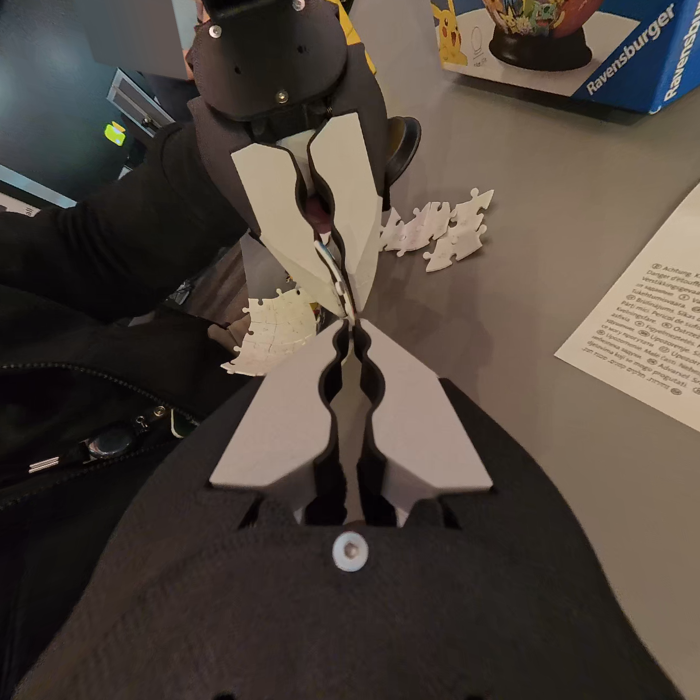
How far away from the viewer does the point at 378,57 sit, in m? 0.384 m
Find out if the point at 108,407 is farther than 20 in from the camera no
